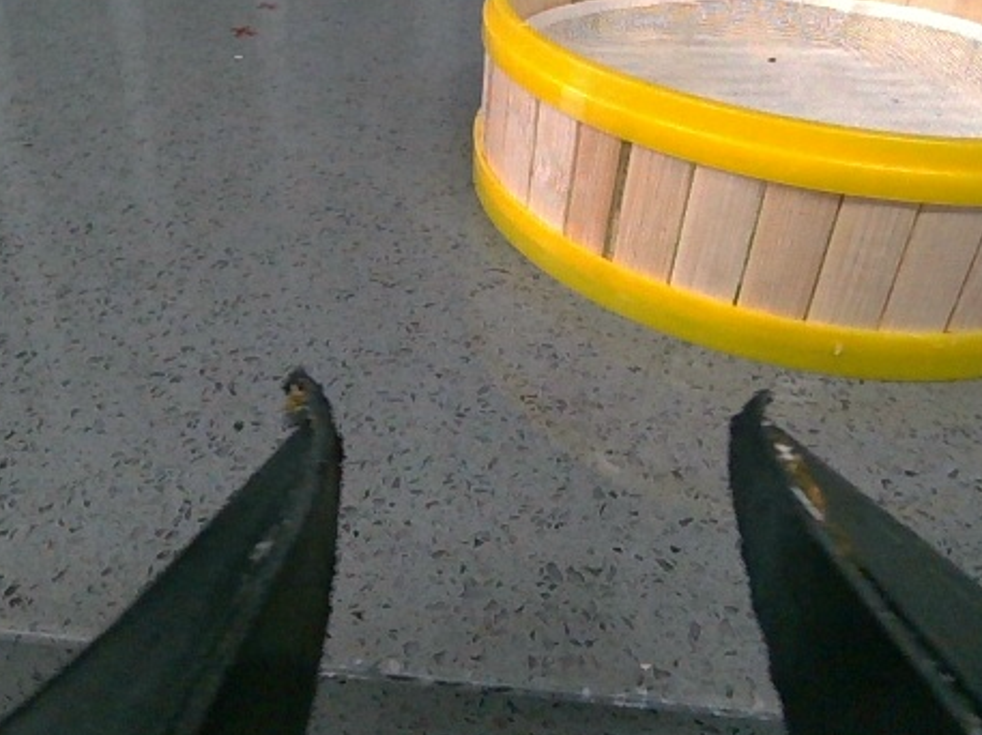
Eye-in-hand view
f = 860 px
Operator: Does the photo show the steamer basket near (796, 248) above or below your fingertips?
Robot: above
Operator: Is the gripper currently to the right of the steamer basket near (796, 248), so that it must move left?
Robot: no
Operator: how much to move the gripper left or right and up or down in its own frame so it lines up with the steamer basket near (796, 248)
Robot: right by 3.0 inches, then down by 1.3 inches
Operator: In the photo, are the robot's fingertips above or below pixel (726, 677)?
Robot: above
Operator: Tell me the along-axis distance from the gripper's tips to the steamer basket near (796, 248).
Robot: 4.1 inches
